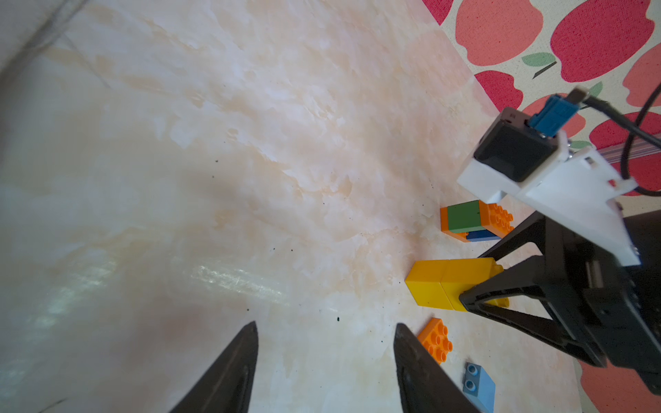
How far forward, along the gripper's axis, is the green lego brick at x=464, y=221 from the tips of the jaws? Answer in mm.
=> About 183 mm.
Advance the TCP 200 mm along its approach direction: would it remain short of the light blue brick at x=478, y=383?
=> No
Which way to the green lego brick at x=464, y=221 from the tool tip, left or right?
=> My answer: right.
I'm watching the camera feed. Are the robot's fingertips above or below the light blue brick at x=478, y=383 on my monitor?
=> In the frame, the robot's fingertips are above the light blue brick at x=478, y=383.
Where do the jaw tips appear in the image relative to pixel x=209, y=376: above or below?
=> The jaw tips appear above pixel x=209, y=376 in the image.
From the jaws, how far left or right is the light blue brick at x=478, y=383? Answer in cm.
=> Something like 16.9 cm right.
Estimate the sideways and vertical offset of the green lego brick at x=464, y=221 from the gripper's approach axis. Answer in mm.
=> Move 172 mm right and 61 mm down.
